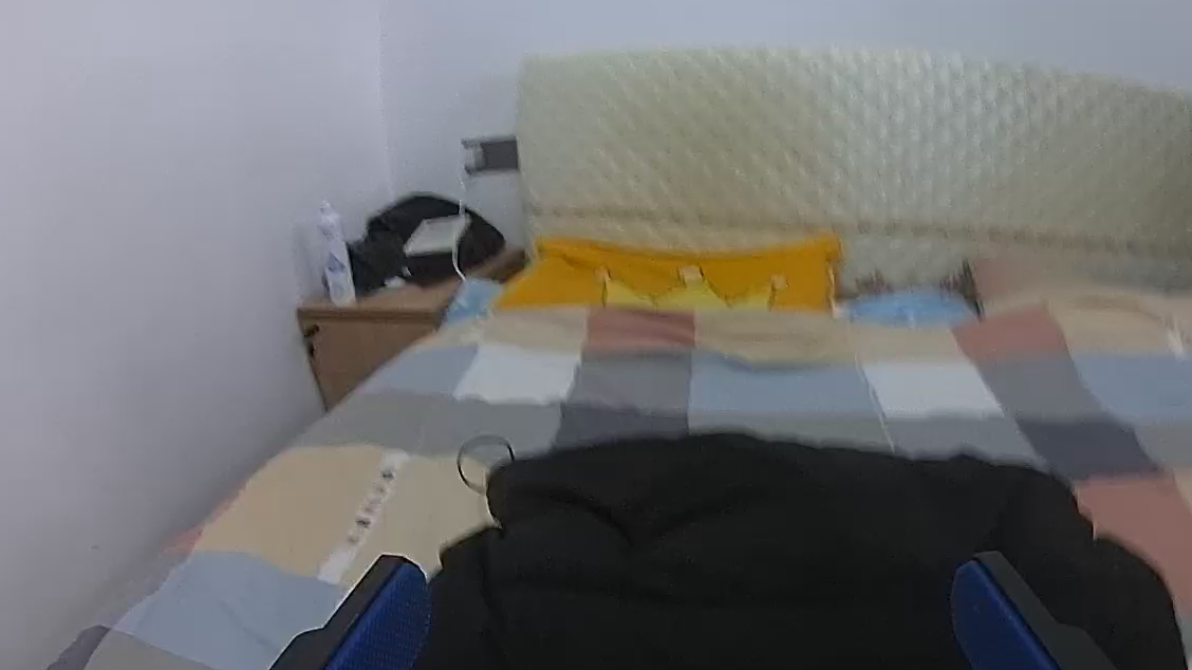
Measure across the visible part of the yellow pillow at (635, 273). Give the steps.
Physical size: about 62.3 cm
Opposite edges: (517, 275), (831, 272)
Size in the image = sqrt((831 - 517)^2 + (275 - 272)^2) = 314 px
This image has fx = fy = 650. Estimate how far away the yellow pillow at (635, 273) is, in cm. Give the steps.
Distance = focal length * physical size / size in the image = 650 * 62.3 / 314 = 129.0 cm
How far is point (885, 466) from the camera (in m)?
0.442
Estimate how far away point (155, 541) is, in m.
0.934
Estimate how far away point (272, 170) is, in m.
1.203
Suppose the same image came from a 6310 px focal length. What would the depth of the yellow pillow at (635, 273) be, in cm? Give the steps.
Distance = focal length * physical size / size in the image = 6310 * 62.3 / 314 = 1252.0 cm
